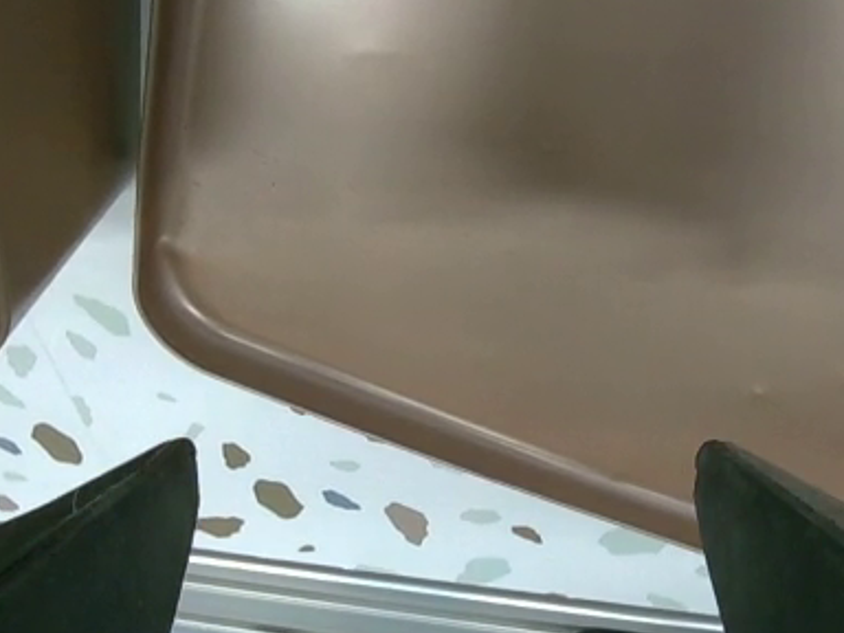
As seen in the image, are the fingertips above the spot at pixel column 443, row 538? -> Yes.
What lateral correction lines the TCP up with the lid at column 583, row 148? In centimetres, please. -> 2.6 cm right.
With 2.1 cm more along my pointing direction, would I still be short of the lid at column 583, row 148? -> Yes.
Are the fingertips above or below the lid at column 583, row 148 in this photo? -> Below.
